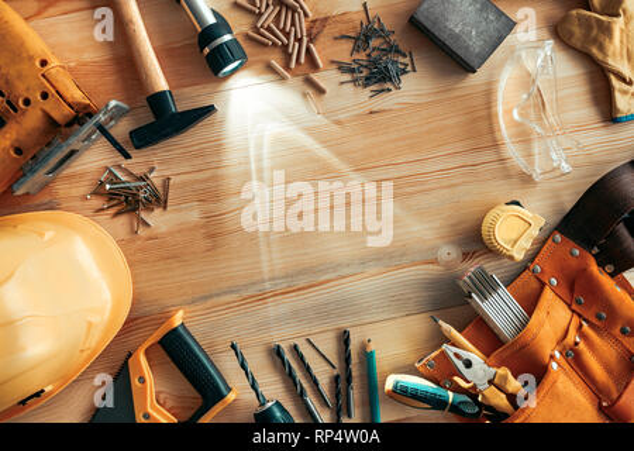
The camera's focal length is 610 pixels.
How much distance lies between the hammer black head near 166,120 and the pile of nails near 130,193, point to point? About 0.107 meters, straight-line.
What's the depth to point 213,319? 0.798 meters, roughly.
Estimate depth: the black tool handle near 196,368. Estimated at 0.762 meters.
Estimate how far from the lens the pliers near 483,379 is. The depth is 0.738 meters.
depth of the drill bit near 348,377 Estimated at 0.791 meters.
I want to know how far the pile of nails near 130,193 is from the camera. Approximately 0.790 meters.
